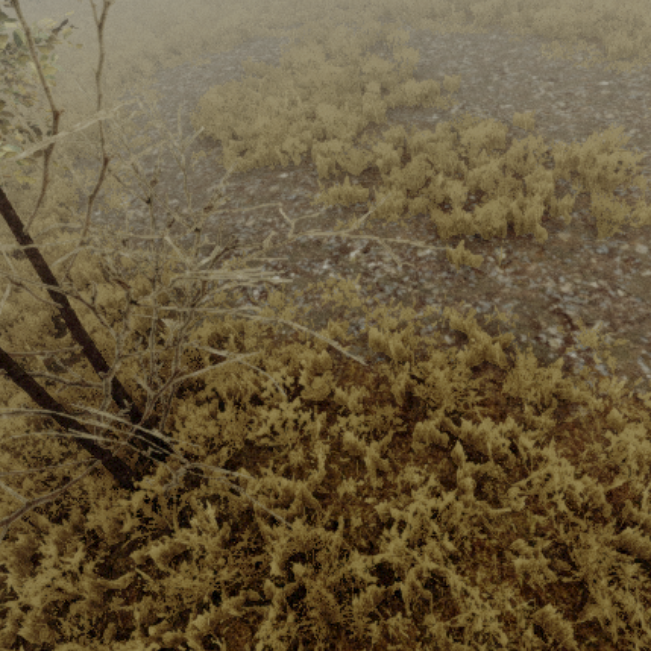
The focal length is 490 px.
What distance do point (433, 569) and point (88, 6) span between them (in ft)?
89.2

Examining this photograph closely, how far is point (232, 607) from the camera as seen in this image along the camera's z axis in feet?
13.7

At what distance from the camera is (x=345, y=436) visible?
495cm

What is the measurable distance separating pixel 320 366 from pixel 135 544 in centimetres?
256

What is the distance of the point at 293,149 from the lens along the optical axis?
9179 millimetres

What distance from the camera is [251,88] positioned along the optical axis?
1238 cm

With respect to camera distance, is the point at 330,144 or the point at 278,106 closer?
the point at 330,144

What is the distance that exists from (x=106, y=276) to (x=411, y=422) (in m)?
5.43

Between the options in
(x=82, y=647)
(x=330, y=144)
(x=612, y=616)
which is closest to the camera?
(x=612, y=616)

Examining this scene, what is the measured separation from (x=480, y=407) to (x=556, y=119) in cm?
710

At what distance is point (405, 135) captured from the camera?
8957 mm

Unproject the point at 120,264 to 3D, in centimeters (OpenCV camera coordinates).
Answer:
(-338, -103, 796)

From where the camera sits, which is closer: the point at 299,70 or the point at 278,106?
the point at 278,106

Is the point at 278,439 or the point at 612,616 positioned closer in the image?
the point at 612,616

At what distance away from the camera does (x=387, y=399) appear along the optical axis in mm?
5479

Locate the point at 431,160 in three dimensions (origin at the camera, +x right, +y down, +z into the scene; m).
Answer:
(1.84, -2.88, 8.19)

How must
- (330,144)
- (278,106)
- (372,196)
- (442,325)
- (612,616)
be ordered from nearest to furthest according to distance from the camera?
1. (612,616)
2. (442,325)
3. (372,196)
4. (330,144)
5. (278,106)

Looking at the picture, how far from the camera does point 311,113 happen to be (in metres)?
10.7

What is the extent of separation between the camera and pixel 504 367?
201 inches

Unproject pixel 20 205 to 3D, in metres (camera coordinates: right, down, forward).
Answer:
(-6.01, -2.39, 9.43)

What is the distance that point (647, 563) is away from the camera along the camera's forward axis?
4.09 meters

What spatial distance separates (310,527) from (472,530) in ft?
4.66

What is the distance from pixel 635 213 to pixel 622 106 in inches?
146
